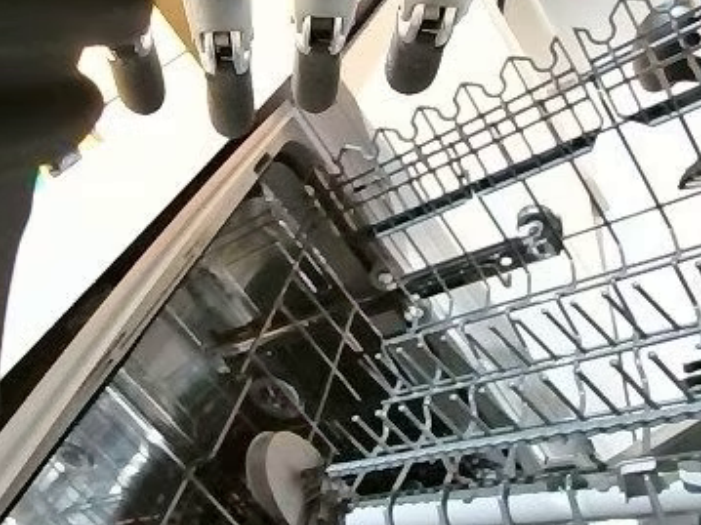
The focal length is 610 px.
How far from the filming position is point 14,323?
0.229m

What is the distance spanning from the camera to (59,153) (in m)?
0.060

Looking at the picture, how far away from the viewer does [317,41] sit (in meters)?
0.156

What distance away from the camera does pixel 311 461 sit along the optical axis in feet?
1.311

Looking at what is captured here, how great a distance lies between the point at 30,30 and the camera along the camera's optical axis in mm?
50

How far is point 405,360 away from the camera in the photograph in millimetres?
559

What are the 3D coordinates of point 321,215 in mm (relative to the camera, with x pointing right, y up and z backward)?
(-26, 39, -530)

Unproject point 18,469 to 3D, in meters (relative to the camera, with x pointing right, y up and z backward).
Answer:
(-0.124, -0.078, -0.217)

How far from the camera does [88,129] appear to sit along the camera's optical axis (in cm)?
6.2

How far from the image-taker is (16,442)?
0.708ft

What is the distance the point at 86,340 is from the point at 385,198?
371mm

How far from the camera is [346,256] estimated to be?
21.43 inches

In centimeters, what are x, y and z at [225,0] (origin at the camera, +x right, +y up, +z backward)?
(-2.7, 5.6, -13.1)
